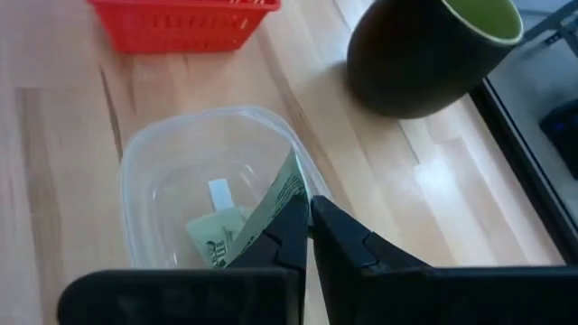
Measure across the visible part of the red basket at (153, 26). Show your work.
Physical size: about 9.2 cm
Edges: (105, 26), (256, 26)
Apparent size = 256 - 105 = 151 px
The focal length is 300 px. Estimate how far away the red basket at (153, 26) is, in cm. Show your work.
Depth = focal length * physical size / apparent size = 300 * 9.2 / 151 = 18.3 cm
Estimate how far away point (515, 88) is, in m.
2.095
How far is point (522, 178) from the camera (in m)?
0.309
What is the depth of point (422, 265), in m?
0.060
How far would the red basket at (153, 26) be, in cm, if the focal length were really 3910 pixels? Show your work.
Depth = focal length * physical size / apparent size = 3910 * 9.2 / 151 = 238.2 cm
